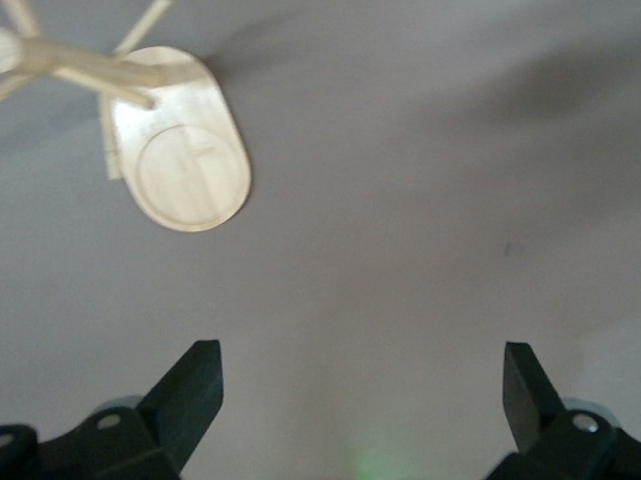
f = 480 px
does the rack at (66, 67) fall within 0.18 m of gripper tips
No.
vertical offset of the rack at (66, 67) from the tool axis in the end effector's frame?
0.128 m up.
